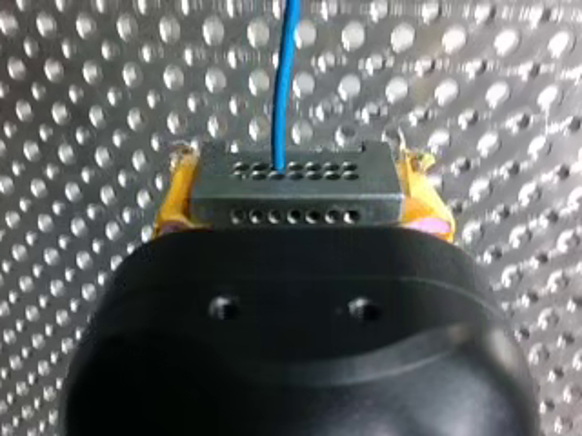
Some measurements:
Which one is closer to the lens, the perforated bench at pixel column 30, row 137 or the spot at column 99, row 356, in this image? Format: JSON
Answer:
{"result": "spot at column 99, row 356"}
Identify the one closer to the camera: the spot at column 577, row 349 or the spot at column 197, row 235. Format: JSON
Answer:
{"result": "spot at column 197, row 235"}
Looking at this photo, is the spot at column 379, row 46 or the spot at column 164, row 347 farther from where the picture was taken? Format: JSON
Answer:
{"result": "spot at column 379, row 46"}
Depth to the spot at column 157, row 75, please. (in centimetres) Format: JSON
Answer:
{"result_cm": 25.0}
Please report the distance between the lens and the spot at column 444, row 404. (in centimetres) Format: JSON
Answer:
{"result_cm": 6.5}
